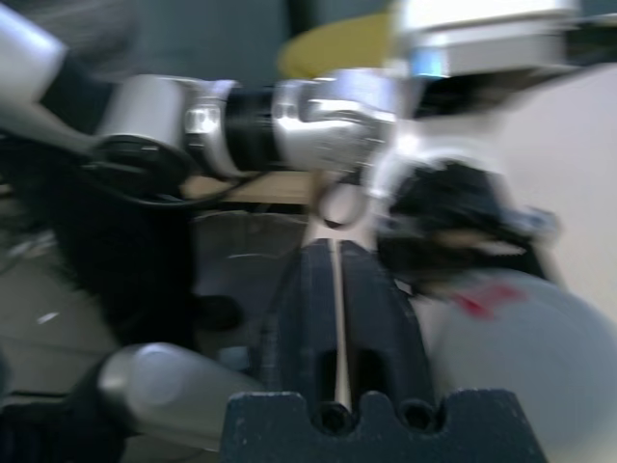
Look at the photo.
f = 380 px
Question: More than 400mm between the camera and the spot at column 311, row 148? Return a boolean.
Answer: False

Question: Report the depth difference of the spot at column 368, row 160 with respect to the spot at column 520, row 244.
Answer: 81mm.

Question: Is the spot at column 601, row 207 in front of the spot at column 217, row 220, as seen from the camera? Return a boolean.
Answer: True

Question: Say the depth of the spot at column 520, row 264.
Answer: 161mm.

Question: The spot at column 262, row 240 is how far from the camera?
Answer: 1300mm.

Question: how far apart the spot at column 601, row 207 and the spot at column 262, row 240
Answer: 1038mm.

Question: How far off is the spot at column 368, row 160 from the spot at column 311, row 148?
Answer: 37mm.

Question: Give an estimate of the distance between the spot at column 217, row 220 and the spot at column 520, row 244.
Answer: 1303mm.

